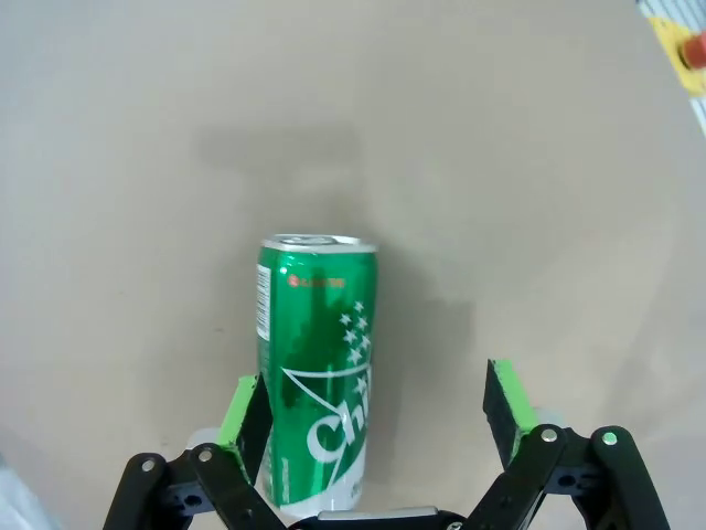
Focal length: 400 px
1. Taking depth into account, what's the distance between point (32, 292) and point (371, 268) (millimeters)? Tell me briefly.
roughly 209 millimeters
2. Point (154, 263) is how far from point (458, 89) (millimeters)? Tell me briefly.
Best guess: 180 millimeters.
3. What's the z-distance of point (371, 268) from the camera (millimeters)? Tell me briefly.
Looks like 159 millimeters.
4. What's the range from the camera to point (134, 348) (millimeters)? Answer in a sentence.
I'd estimate 199 millimeters.
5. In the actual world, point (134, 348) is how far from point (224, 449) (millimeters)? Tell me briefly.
~127 millimeters
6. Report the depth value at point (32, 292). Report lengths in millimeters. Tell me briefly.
Depth: 191 millimeters.
